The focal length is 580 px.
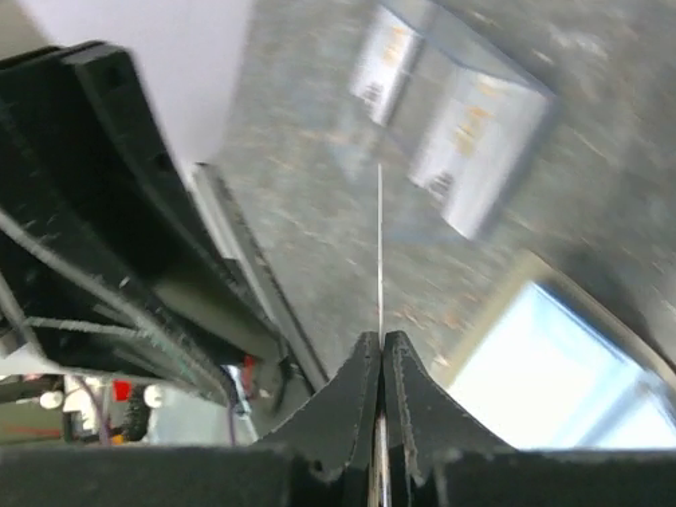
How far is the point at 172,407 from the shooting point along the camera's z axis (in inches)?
35.93

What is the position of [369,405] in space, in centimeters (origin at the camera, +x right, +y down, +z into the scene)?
(0.5, 2.5, 9.2)

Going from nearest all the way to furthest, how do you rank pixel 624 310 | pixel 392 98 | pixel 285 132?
pixel 624 310, pixel 392 98, pixel 285 132

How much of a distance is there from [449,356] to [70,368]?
20.5cm

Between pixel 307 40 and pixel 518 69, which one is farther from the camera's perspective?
pixel 307 40

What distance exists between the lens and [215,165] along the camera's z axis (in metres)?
0.811

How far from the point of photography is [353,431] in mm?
82

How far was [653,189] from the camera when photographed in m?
0.230

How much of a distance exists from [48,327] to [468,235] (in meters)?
0.215

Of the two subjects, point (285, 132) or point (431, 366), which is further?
point (285, 132)

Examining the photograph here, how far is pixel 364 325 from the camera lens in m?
0.430

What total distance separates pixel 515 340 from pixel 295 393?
0.278m

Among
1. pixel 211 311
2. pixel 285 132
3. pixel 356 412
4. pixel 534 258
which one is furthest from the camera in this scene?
pixel 285 132

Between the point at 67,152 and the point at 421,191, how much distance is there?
22.0 cm

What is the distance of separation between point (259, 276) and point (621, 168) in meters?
0.429

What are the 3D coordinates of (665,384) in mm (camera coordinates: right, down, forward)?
(133, 53, 221)

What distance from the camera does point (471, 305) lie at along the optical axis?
325 mm

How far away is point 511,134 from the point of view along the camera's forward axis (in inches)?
11.90

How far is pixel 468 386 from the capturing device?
32.4 cm

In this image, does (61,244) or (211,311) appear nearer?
(61,244)

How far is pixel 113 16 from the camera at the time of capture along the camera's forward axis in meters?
0.687

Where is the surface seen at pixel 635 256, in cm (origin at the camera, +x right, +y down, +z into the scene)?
(12.6, 0.1, 23.5)

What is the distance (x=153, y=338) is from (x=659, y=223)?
0.653 feet
